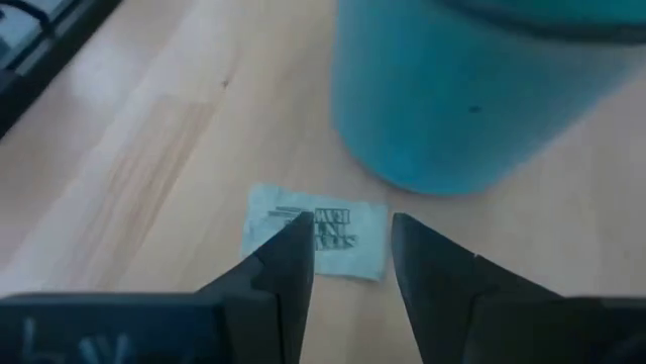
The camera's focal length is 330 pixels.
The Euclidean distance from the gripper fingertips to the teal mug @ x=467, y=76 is 6 cm.
